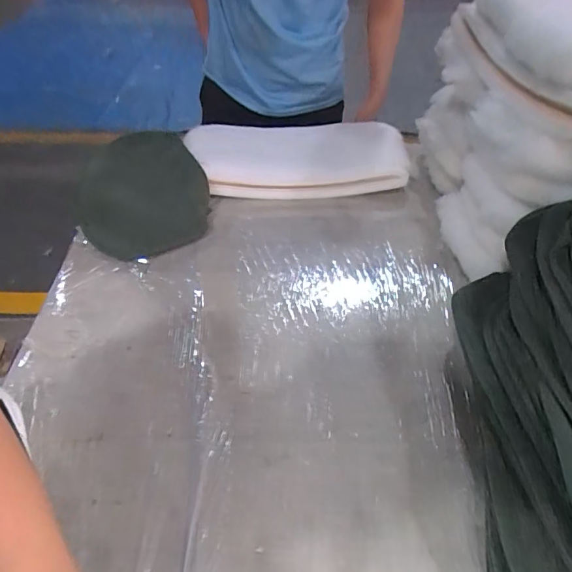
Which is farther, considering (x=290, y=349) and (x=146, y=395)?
(x=290, y=349)

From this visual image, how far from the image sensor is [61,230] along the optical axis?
1.87 meters

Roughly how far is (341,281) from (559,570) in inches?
18.06

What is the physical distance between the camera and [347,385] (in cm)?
60.3

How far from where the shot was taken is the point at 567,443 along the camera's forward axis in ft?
1.40

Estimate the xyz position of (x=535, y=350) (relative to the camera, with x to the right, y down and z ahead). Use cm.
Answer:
(28.1, 7.2, 48.5)

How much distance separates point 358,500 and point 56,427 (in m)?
0.39

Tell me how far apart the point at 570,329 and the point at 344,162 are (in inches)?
22.44

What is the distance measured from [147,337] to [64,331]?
12.7 cm

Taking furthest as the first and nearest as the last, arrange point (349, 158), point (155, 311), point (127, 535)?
point (349, 158) > point (155, 311) > point (127, 535)

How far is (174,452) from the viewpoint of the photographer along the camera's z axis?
537mm

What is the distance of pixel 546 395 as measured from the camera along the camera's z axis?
0.46 m

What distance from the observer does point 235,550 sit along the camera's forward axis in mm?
465

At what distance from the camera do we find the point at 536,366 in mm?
480

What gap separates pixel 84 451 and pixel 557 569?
1.705 ft

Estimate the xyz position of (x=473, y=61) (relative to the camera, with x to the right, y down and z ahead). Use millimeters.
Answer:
(312, -376, 719)

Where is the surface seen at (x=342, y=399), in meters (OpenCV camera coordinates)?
(0.078, 0.156, 0.593)

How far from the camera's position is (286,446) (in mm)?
546

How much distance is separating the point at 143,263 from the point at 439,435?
1.750 ft

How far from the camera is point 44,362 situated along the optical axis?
0.62 meters

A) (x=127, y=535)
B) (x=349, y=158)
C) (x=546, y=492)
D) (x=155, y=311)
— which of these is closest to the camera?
(x=546, y=492)

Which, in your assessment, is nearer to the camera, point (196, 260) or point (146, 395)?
point (146, 395)
